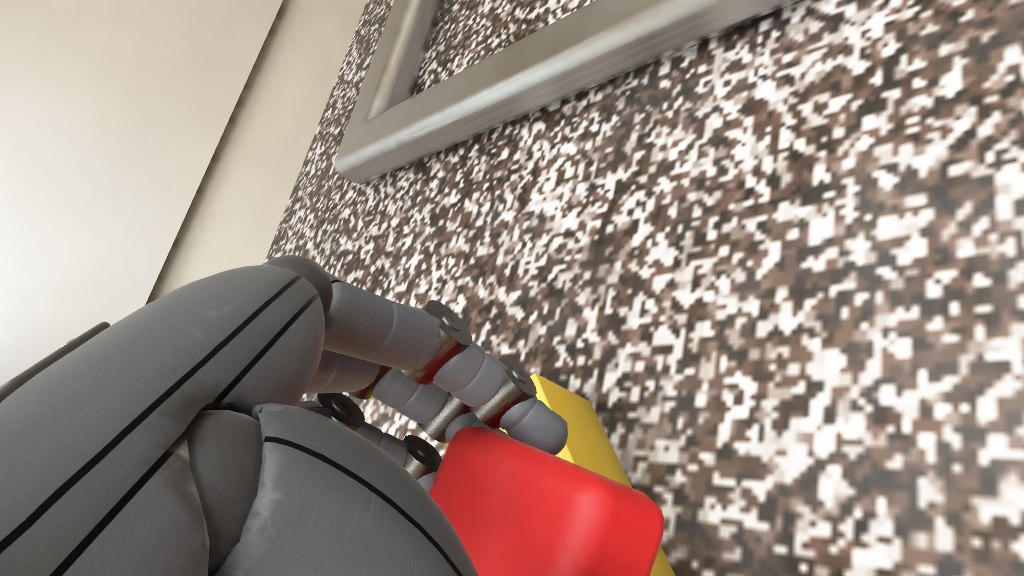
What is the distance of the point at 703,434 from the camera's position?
24.9cm

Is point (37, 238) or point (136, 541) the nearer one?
point (136, 541)

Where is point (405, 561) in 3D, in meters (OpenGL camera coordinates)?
(-0.012, -0.031, -0.079)

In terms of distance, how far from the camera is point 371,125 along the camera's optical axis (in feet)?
1.668

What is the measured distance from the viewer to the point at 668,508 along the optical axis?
24.6 centimetres

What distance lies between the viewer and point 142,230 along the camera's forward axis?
730 millimetres

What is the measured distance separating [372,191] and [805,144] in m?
0.336

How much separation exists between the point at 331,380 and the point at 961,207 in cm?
19.6

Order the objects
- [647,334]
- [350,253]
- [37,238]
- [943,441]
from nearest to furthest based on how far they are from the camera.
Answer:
[943,441], [647,334], [350,253], [37,238]

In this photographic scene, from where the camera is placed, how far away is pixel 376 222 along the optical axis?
0.501 meters

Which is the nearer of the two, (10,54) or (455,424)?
(455,424)

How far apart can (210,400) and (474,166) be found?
0.370 m

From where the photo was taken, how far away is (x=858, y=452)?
21.0 cm

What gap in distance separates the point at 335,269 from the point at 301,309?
0.422 metres

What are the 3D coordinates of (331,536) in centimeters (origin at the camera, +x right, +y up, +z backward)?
(-1.9, -2.6, -7.5)

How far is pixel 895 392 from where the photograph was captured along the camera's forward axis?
8.27 inches

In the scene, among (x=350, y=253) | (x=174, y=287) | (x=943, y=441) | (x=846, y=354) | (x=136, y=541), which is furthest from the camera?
(x=174, y=287)

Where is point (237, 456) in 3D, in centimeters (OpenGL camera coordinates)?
(-2.9, -1.8, -7.5)

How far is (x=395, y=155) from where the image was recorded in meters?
0.489

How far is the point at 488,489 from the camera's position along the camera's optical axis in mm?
143

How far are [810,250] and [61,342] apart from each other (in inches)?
26.63

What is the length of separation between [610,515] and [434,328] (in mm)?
50

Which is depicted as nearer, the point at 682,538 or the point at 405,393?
the point at 405,393
